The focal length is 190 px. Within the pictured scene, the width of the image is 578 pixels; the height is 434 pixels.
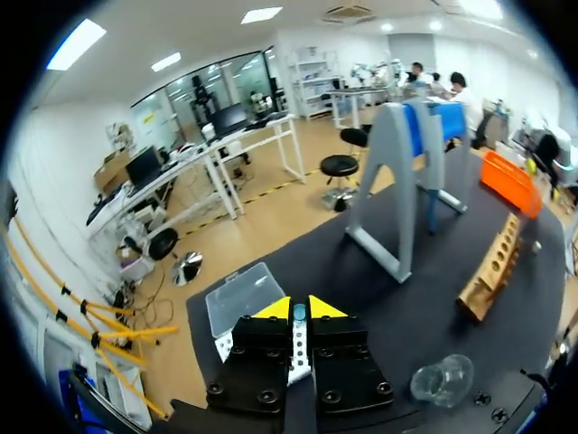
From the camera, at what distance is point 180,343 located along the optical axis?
98.3 centimetres

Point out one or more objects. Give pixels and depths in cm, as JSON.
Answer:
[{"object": "tip box", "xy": [242, 302], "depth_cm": 30.9}]

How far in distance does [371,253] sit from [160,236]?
1582 mm

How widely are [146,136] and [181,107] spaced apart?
1.244 metres

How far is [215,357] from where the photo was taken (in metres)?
0.258

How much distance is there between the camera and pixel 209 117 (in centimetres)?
153.7

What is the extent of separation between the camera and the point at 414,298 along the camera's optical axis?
269 millimetres

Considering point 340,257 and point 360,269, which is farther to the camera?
point 340,257

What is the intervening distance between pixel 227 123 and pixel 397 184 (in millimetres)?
1931

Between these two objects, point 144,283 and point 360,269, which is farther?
point 144,283

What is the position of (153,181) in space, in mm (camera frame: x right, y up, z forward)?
(-1185, 368, 1203)

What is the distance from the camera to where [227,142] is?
53.80 inches

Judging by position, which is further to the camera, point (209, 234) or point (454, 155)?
point (209, 234)

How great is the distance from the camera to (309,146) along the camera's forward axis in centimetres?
276.0

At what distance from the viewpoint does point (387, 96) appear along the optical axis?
2.168 meters

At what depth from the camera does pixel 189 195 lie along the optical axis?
2541 mm

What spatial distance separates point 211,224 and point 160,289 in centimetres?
86.7

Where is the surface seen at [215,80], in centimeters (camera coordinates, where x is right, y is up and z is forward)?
(-222.9, 390.7, 368.3)
